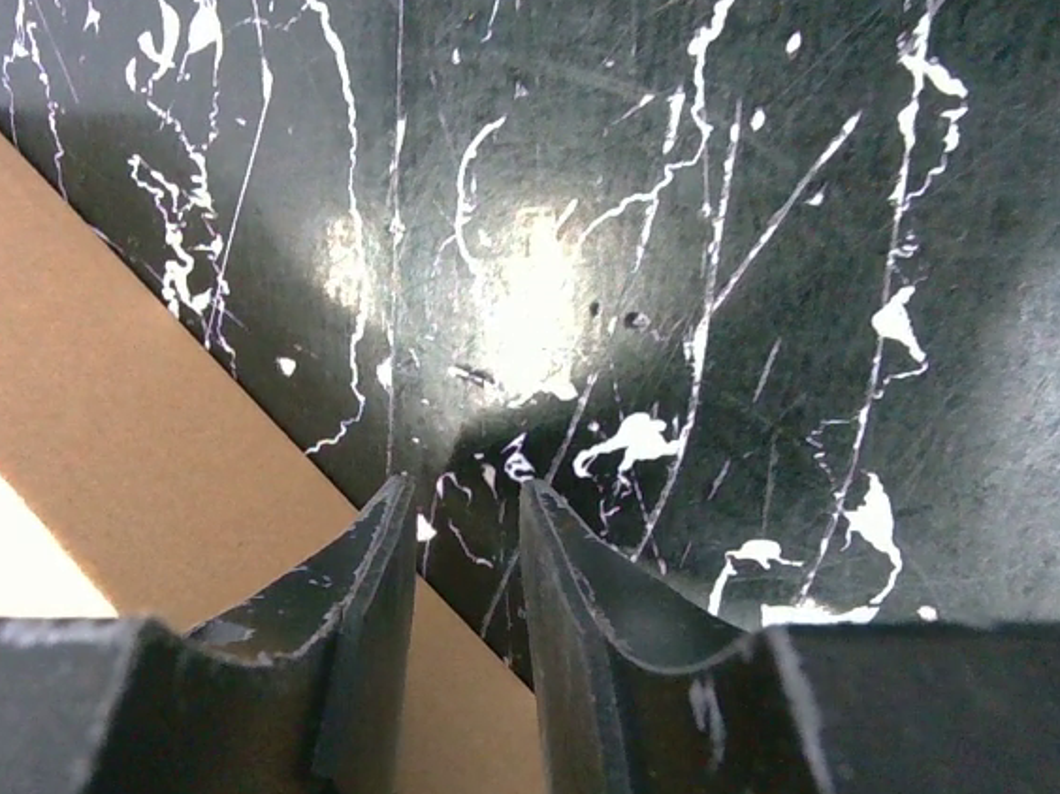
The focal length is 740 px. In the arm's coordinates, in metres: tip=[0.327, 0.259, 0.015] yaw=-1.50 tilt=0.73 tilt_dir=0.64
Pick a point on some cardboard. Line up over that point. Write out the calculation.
Cardboard: pixel (68, 460)
Spot straight below the gripper: (485, 482)
Error right in the picture: about -0.060 m
Error up in the picture: about 0.013 m
Picture right, in the arm's axes = (cos(yaw), sin(yaw)) = (cos(-1.50), sin(-1.50)) = (0.071, -0.997)
Picture up, in the arm's axes = (-sin(yaw), cos(yaw)) = (0.997, 0.071)
Move = error right * picture right + error up * picture up = -0.060 * (0.071, -0.997) + 0.013 * (0.997, 0.071) = (0.009, 0.061) m
New position = tip + move = (0.327, 0.259) + (0.009, 0.061) = (0.336, 0.320) m
Distance to move = sqrt(0.009^2 + 0.061^2) = 0.062 m
Lined up already (within 0.02 m)? 0.062 >= 0.02, so no
